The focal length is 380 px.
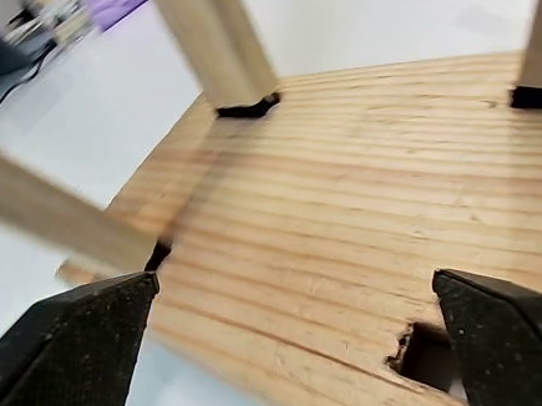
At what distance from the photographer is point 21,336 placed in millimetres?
60

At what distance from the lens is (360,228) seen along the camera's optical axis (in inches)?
4.97

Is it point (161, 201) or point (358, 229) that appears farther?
point (161, 201)

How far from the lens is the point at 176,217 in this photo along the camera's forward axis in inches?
7.12

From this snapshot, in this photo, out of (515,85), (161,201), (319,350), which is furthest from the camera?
(161,201)

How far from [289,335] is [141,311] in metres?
0.044

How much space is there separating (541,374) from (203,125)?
21.2 centimetres

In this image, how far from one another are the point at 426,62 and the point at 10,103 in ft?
2.117

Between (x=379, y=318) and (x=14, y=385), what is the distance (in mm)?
84

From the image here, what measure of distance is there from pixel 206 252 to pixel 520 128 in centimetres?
12.1

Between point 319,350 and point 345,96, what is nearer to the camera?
point 319,350

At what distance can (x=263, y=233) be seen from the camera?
14.5 cm

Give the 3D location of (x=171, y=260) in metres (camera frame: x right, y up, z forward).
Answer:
(-0.042, -0.025, 0.159)

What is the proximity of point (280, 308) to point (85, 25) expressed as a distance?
2.338 feet

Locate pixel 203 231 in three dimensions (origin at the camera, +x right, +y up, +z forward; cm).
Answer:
(-2.9, -1.2, 16.4)

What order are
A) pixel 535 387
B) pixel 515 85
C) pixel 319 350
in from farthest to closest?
pixel 515 85 > pixel 319 350 > pixel 535 387

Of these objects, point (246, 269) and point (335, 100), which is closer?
point (246, 269)

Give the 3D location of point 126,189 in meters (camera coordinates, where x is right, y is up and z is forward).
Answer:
(-0.083, 0.007, 0.224)

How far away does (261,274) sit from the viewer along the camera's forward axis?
0.131 m

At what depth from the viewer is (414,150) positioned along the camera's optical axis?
14.2 cm

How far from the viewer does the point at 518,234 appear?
103mm

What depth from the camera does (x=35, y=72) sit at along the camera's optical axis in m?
0.675

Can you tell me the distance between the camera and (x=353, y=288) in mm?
112
